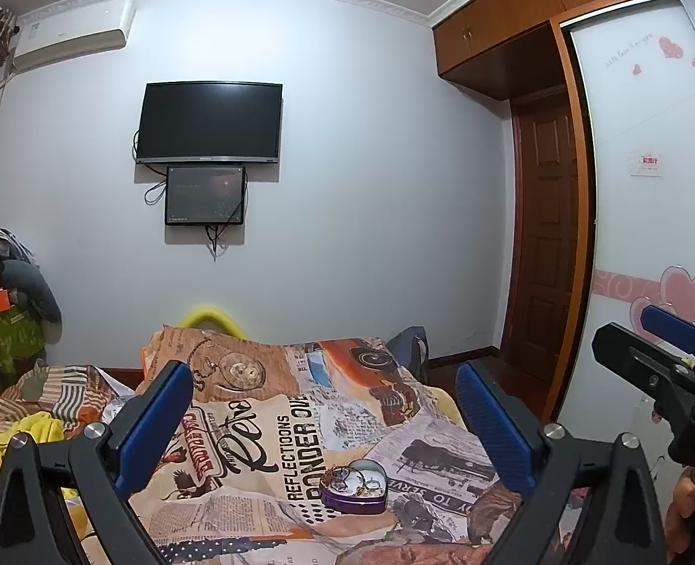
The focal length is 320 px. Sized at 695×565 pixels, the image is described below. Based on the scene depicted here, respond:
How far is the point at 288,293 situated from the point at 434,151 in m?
1.27

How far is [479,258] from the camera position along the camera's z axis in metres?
2.14

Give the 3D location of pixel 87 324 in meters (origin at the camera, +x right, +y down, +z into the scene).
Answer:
(-1.385, 0.243, 1.265)

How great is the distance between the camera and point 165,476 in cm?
38.2

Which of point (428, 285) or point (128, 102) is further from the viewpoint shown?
point (428, 285)

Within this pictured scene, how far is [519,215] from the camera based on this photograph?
2.06 metres

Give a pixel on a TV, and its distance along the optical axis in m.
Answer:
(211, 122), 1.291 m

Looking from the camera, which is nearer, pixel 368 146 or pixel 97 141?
pixel 97 141

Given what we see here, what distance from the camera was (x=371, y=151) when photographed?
1.70 meters

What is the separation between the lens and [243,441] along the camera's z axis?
48.2 centimetres

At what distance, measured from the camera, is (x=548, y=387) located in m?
1.76

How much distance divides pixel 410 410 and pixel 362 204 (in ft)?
4.21

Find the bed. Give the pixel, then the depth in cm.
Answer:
[273, 431], 52.8 cm

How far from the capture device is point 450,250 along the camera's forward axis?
202.1 centimetres

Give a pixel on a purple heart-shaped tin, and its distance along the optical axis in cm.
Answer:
[354,486], 39.1 cm

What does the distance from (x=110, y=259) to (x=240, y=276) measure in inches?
28.03

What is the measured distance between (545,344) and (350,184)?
1672mm

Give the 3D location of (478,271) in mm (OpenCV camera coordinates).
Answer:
(946, -75, 2152)

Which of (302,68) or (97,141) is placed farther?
(302,68)

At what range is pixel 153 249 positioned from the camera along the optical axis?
1361mm
